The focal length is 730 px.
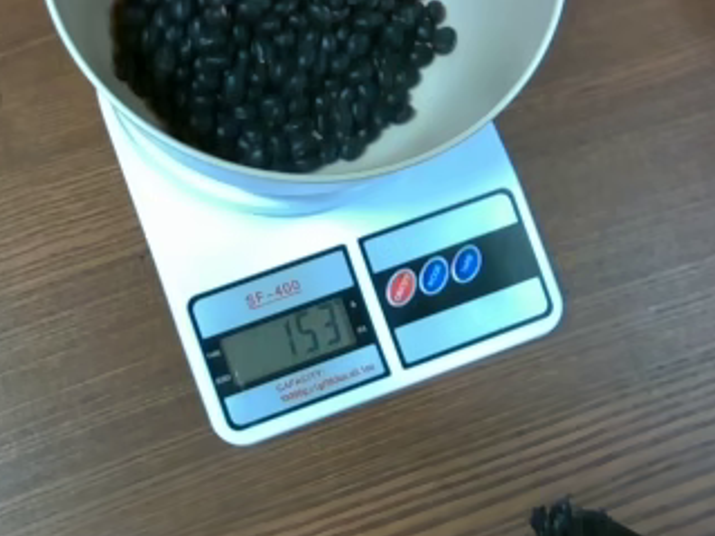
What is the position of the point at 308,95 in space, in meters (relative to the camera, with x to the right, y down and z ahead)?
(-0.019, -0.065, 0.276)

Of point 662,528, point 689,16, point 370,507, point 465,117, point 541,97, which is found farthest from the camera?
point 689,16

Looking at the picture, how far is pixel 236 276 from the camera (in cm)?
28.5

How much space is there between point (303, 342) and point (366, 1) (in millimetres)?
133

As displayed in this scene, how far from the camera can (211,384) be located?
27.9 centimetres

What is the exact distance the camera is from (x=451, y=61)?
0.290 m

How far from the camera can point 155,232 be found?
0.921ft

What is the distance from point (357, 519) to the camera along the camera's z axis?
11.77 inches

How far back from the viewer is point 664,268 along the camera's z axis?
34.9cm

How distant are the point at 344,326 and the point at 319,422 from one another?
0.043 meters

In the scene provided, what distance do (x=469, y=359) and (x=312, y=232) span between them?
0.268 ft

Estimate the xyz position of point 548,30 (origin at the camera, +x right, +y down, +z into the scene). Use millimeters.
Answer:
(56, -72, 237)

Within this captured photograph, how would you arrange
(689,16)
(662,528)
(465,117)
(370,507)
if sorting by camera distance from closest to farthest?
(465,117)
(370,507)
(662,528)
(689,16)

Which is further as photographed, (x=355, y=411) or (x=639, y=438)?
(x=639, y=438)

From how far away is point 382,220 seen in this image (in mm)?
301

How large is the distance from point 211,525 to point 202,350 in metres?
0.072

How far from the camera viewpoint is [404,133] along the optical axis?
0.929 ft

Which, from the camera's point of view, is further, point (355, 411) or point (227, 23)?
point (355, 411)

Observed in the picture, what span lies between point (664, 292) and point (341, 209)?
151mm

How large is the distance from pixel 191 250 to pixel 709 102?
0.823 ft

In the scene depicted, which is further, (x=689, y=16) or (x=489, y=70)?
(x=689, y=16)

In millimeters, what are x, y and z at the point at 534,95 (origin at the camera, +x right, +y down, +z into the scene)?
(78, -78, 353)

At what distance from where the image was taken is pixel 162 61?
0.841 feet
